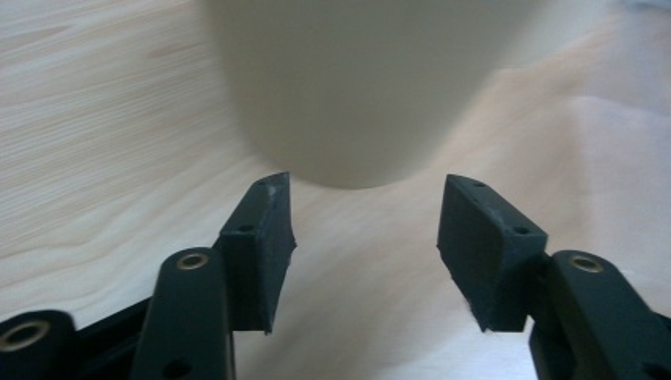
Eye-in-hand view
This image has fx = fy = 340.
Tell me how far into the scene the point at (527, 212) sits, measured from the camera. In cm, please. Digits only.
18.1

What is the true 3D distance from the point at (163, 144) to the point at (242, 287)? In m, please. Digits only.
0.139

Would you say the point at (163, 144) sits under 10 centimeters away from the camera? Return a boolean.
False

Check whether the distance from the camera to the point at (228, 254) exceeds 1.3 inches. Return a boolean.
True

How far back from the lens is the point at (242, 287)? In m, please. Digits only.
0.078

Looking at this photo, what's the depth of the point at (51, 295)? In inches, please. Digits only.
5.7

